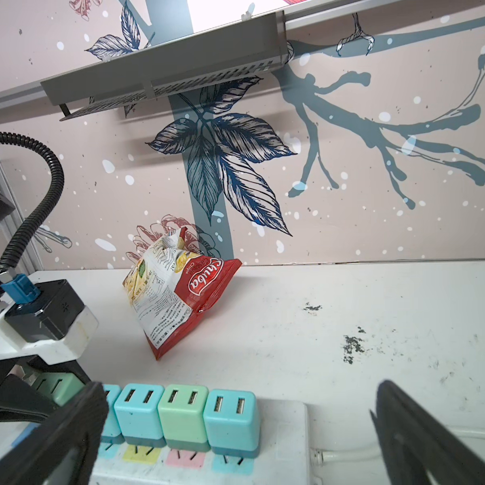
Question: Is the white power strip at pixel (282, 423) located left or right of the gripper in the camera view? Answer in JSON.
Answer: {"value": "right"}

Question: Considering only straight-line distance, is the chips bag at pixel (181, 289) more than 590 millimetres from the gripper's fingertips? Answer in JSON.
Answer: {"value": false}

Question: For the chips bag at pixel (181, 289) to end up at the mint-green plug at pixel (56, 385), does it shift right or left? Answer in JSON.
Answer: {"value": "left"}

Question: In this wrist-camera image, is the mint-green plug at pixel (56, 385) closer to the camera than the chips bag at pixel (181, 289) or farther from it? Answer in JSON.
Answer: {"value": "closer"}

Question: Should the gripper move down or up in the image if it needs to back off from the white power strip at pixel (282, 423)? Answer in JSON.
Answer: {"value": "up"}

